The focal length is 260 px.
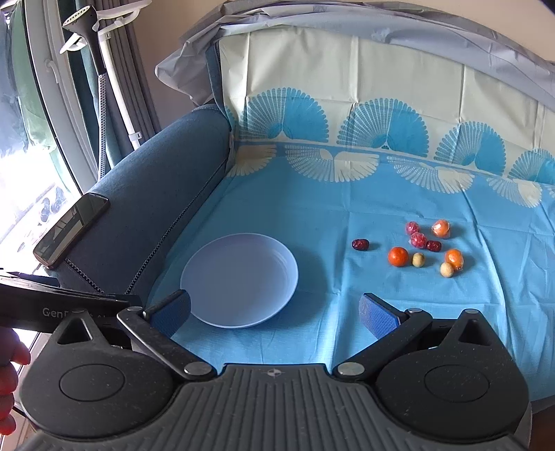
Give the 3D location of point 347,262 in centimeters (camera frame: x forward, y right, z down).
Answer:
(45.3, 12.9, 5.3)

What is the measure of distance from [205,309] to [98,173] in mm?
667

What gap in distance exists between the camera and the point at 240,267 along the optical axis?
45.7cm

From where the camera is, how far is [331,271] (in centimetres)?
44.3

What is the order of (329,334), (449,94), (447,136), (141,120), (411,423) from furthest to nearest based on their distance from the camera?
(141,120), (447,136), (449,94), (329,334), (411,423)

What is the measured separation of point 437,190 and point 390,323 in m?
0.622

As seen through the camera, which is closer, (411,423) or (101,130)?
(411,423)

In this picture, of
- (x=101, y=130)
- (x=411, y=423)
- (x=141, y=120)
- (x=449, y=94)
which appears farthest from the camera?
(x=141, y=120)

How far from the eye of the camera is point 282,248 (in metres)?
0.460

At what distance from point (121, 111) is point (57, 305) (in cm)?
90.5

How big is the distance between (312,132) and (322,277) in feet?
1.506

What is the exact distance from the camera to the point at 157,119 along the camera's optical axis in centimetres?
102.9

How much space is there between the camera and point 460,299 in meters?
0.354

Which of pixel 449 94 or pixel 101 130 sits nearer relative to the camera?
pixel 449 94

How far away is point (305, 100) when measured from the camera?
2.184 ft

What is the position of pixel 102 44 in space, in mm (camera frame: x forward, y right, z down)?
(526, -558, -606)

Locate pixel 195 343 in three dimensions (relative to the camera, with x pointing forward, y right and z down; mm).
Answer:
(363, -125, 171)

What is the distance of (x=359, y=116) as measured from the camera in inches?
25.73

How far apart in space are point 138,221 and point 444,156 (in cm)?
81.1

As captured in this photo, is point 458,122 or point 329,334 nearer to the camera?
point 329,334

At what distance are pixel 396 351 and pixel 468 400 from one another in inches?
1.16

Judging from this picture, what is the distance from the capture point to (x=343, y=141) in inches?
27.75

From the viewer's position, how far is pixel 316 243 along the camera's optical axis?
498 millimetres
